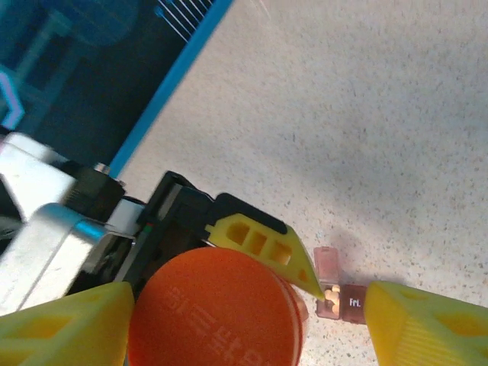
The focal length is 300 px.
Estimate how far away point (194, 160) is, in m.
0.556
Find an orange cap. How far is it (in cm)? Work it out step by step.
Position in the image: (214, 308)
Opposite edges: (135, 306), (297, 306)
Span in pixels = 297 - 135 = 162 px
Physical span ≈ 4.6 cm
Depth = focal length · physical span / span in pixels = 300 · 4.6 / 162 = 8.5 cm
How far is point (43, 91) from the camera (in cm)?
56.9
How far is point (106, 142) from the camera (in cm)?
69.5
